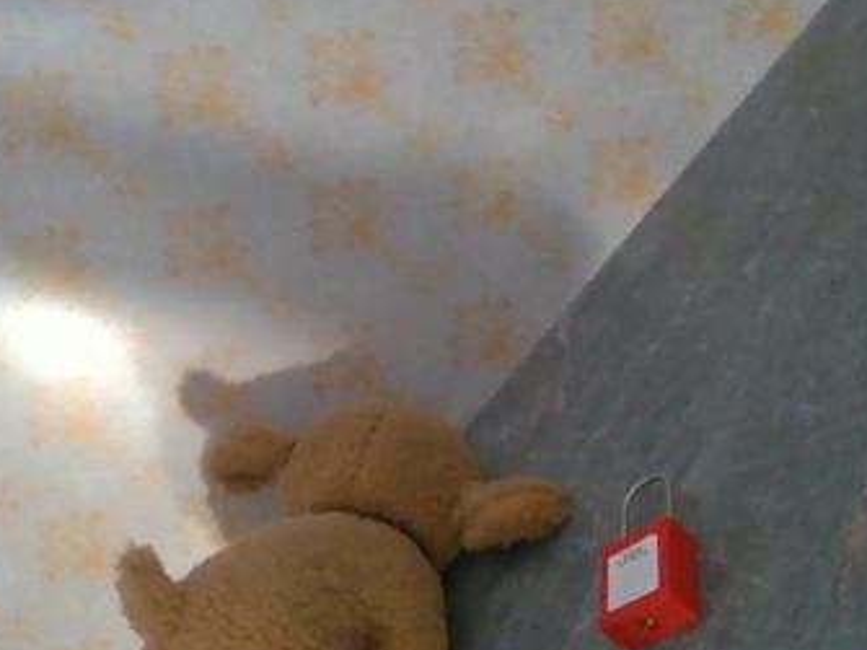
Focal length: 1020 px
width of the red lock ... 4 centimetres
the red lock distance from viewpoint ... 43 centimetres
